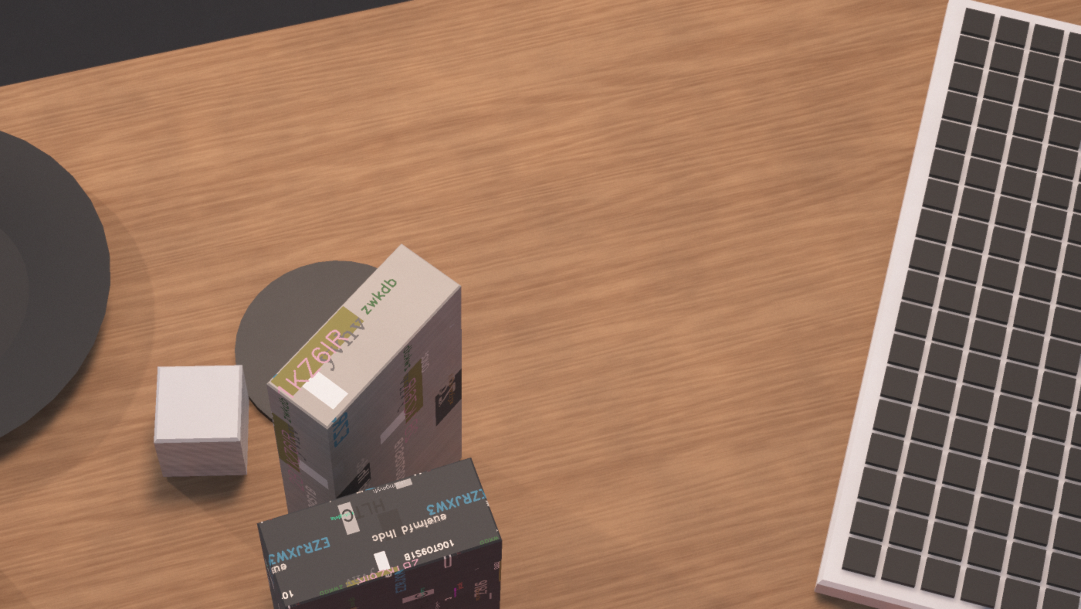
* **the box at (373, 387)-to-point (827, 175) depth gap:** 252 millimetres
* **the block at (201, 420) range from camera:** 1066 millimetres
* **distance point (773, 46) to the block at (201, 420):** 384 millimetres
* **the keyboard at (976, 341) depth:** 1125 millimetres
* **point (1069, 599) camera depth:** 1060 millimetres
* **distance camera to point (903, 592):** 1062 millimetres
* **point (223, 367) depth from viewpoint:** 1080 millimetres
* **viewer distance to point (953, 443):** 1097 millimetres
